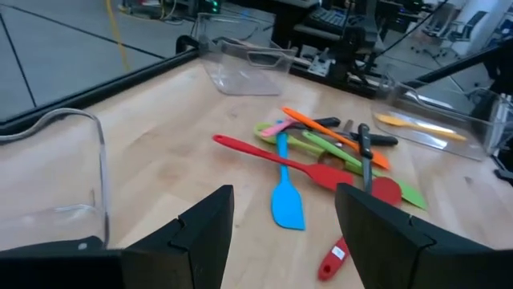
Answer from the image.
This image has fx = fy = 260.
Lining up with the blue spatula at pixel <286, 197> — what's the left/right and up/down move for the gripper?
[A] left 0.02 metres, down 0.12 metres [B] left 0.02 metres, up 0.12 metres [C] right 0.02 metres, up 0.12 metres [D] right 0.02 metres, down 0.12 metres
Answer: [D] right 0.02 metres, down 0.12 metres
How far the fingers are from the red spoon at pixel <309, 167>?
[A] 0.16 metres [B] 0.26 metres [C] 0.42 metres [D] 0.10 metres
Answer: [B] 0.26 metres
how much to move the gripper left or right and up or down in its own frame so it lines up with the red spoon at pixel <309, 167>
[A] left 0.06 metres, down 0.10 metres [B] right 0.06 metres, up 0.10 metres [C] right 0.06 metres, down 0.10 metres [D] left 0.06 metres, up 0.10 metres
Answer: [C] right 0.06 metres, down 0.10 metres
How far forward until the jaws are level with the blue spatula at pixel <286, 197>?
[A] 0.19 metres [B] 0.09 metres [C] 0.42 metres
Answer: [A] 0.19 metres
